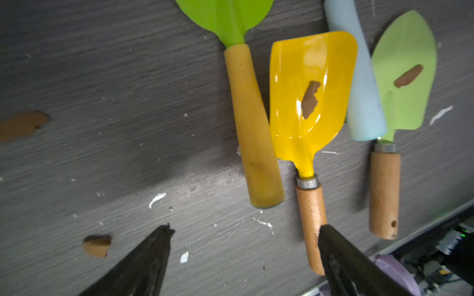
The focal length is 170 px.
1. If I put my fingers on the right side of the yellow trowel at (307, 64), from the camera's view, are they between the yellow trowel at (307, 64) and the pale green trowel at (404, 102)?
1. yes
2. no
1
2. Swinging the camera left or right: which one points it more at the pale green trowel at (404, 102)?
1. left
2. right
2
